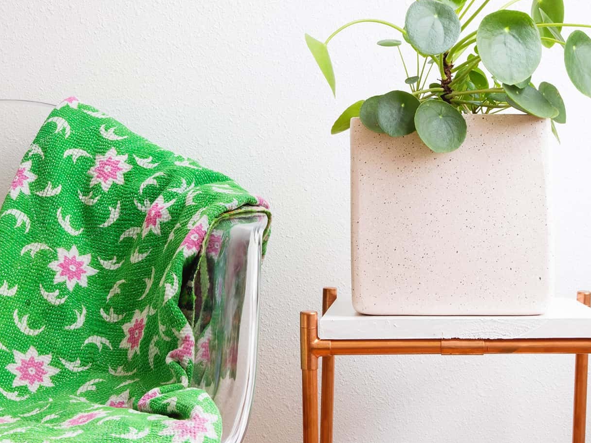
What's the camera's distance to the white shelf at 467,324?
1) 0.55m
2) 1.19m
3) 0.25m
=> 2
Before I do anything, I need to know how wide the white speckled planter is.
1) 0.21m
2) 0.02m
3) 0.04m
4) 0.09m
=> 1
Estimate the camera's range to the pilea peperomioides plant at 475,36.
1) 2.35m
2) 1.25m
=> 2
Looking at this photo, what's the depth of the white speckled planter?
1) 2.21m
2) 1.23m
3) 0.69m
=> 2
